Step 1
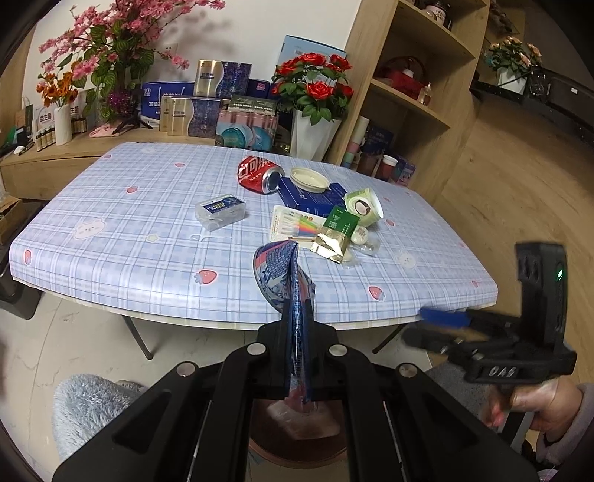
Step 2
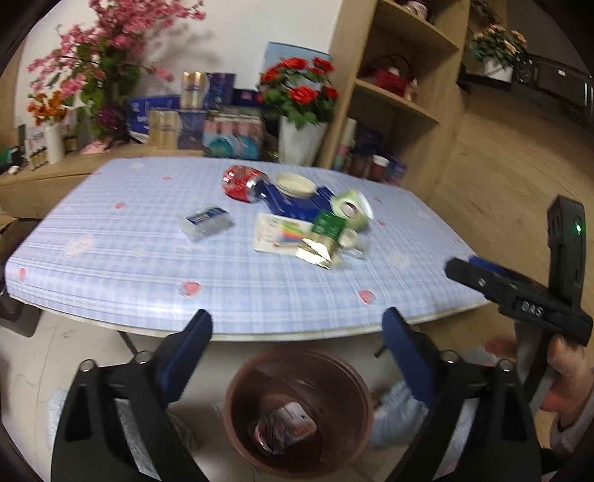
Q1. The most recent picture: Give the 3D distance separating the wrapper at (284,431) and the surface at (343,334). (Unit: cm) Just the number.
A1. 36.7

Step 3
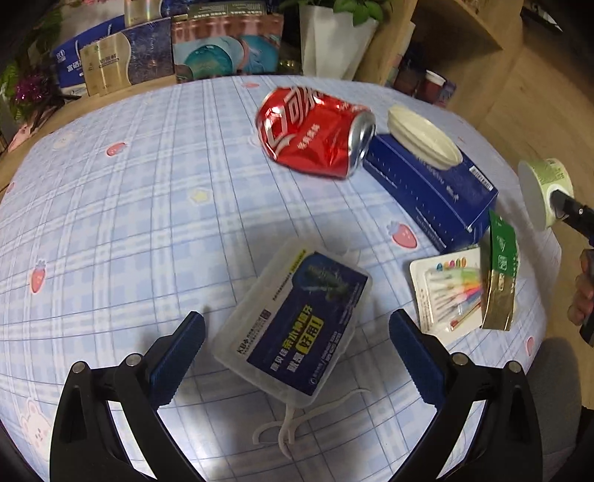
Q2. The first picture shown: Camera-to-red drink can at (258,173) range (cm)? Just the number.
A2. 48.9

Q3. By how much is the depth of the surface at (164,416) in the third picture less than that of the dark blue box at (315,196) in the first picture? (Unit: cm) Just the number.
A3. 36.8

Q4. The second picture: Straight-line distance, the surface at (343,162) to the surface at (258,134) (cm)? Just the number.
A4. 38.1

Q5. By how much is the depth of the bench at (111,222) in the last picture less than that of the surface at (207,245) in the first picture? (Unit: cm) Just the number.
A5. 19.2

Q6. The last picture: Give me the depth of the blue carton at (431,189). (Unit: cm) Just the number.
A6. 15.2

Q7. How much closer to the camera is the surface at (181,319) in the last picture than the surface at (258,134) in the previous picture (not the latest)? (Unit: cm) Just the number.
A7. 55.8

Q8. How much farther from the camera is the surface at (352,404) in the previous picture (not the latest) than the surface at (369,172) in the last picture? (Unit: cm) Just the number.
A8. 16.1

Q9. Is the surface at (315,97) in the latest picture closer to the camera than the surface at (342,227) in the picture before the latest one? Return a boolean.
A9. true

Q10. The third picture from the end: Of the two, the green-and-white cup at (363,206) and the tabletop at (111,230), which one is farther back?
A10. green-and-white cup

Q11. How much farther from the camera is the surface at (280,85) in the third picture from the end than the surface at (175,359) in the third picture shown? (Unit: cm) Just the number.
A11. 57.9

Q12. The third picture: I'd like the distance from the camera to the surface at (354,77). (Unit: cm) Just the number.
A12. 45.1

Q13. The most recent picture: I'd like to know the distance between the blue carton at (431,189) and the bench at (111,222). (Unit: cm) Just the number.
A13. 25.4

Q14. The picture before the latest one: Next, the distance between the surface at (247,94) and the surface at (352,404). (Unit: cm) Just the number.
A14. 108.3

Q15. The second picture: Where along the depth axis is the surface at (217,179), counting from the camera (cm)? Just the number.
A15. 54.6

